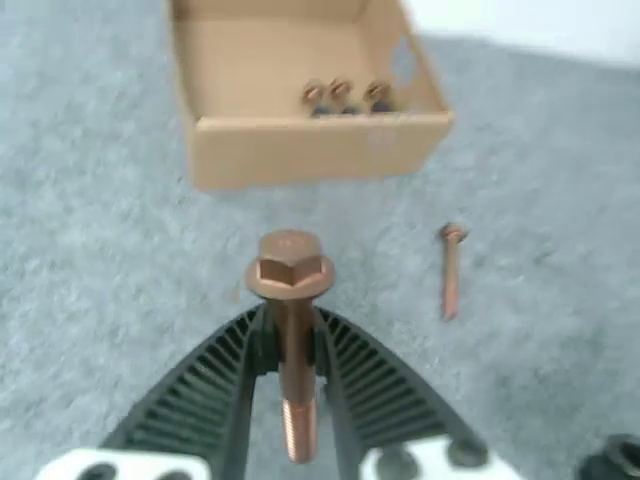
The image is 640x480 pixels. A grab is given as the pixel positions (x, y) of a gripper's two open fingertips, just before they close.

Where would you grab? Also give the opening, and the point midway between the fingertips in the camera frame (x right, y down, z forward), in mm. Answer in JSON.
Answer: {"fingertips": [[424, 231], [477, 257]], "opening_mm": 48, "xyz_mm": [106, 4, 363]}

